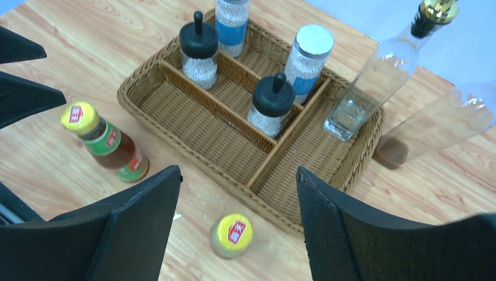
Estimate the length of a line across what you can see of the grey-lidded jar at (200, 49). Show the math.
Actual span ≈ 5.9 cm
Opposite edges: (180, 51), (217, 49)
Span in the image = √((217 - 180)² + (51 - 49)²) = 37 px
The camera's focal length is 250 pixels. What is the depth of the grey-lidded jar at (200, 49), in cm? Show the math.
Depth = focal length · actual span / span in the image = 250 · 5.9 / 37 = 39.9 cm
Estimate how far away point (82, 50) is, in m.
0.508
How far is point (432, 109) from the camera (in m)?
0.353
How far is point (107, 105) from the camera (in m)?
0.465
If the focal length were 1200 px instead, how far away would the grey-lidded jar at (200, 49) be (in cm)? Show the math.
Depth = focal length · actual span / span in the image = 1200 · 5.9 / 37 = 191.4 cm
